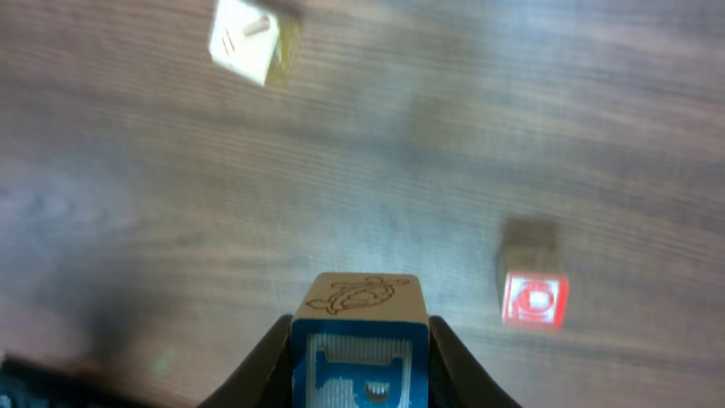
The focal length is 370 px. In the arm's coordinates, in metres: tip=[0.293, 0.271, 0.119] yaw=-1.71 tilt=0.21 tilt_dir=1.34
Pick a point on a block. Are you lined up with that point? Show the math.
Block: at (360, 333)
Spot straight below the gripper: (358, 337)
Offset right in the image ~ 0.003 m
Offset up in the image ~ 0.013 m
Image right, in the arm's axes = (cos(yaw), sin(yaw)) = (cos(-1.71), sin(-1.71)) = (-0.139, -0.990)
Image up, in the arm's axes = (-sin(yaw), cos(yaw)) = (0.990, -0.139)
Move = offset right * image right + offset up * image up = 0.003 * (-0.139, -0.990) + 0.013 * (0.990, -0.139) = (0.012, -0.005) m
Goal = tip + move = (0.293, 0.271) + (0.012, -0.005) = (0.305, 0.266) m
Distance to move = sqrt(0.012**2 + (-0.005)**2) = 0.013 m
Lined up (within 0.02 m)? 0.013 < 0.02, so yes
